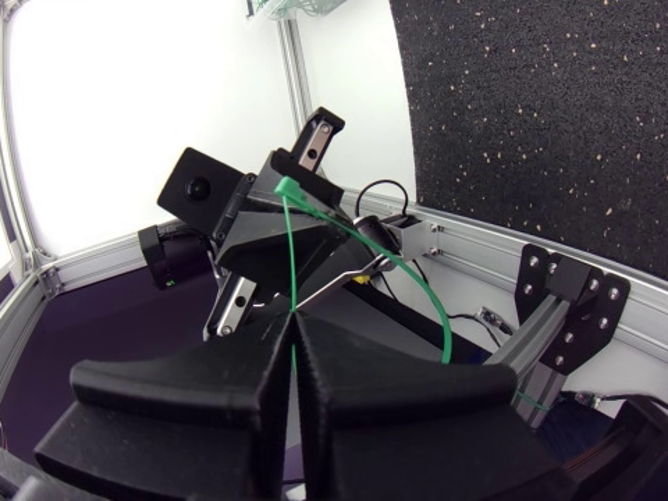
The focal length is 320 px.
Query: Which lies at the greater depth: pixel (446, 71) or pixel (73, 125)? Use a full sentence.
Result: Between pixel (446, 71) and pixel (73, 125), the one lying at greater depth is pixel (73, 125).
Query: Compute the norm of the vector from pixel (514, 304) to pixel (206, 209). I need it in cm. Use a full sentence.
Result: The distance from pixel (514, 304) to pixel (206, 209) is 44.7 centimetres.
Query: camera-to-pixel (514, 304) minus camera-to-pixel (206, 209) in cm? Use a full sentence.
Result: The depth of pixel (514, 304) exceeds that of pixel (206, 209) by 24.1 centimetres.
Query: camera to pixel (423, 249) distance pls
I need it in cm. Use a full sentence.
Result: As far as I can tell, pixel (423, 249) is 50.5 centimetres from the camera.
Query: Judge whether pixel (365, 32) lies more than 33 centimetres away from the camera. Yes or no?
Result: yes
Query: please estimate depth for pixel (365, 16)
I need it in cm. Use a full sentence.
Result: Pixel (365, 16) has a depth from the camera of 46.7 centimetres.
